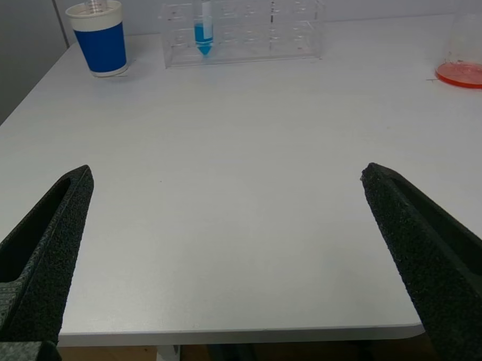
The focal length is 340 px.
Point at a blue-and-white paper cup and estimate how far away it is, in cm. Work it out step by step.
Location: (98, 26)
Opposite edges: (78, 42), (123, 36)
Size in the image = √((123 - 78)² + (42 - 36)²) = 45 px
Real size ≈ 6.3 cm
Depth = focal length · real size / size in the image = 340 · 6.3 / 45 = 47.6 cm
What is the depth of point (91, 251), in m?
0.27
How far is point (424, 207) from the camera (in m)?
0.09
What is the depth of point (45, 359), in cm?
6.2
